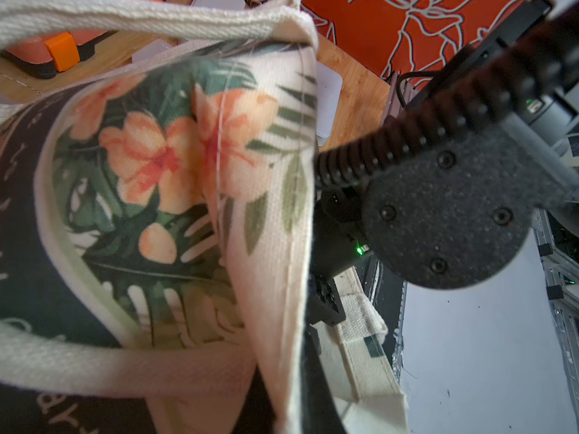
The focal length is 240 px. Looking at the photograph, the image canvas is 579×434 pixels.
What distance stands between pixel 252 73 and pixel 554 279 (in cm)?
80.8

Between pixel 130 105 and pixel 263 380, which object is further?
pixel 130 105

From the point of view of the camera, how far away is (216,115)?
80 mm

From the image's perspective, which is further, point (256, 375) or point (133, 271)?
point (133, 271)

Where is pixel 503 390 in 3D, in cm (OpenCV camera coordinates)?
(33.7, 25.6, 39.8)

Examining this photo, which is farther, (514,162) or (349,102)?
(349,102)

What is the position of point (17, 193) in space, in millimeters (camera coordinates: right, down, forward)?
(-116, -9, 101)

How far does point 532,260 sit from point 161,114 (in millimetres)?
791

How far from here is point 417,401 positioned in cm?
33.9

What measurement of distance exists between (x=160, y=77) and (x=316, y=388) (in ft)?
0.35

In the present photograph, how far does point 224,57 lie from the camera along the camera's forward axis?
8.8cm

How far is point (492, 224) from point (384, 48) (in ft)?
2.52

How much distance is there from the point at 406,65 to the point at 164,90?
0.79 m

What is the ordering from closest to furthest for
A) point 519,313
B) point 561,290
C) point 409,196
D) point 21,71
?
point 409,196, point 21,71, point 519,313, point 561,290

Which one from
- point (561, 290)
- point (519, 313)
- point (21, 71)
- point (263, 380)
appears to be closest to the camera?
point (263, 380)

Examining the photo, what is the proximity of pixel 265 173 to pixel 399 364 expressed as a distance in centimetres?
38.0

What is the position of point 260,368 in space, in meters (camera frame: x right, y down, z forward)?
(-0.008, 0.040, 0.069)

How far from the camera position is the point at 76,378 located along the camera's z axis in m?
0.10

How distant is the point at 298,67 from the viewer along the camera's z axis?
9.2cm

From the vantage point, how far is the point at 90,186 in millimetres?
93

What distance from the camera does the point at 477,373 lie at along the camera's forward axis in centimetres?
39.3

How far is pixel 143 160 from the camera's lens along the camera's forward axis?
90 mm

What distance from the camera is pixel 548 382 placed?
17.28 inches
